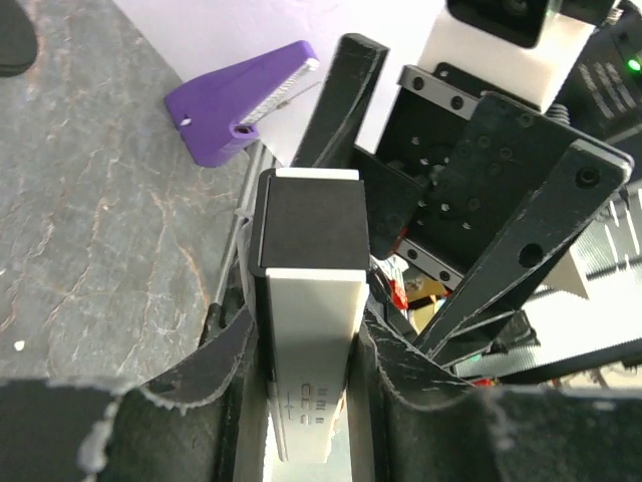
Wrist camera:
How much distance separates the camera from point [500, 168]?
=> 18.3 cm
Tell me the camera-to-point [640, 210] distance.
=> 478.6 cm
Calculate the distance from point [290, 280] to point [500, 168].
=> 13.3 cm
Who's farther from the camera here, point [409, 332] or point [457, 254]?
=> Point [409, 332]
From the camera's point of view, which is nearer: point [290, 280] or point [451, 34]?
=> Point [290, 280]
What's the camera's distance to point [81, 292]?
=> 35.8 cm
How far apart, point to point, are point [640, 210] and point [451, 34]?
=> 577.0 cm
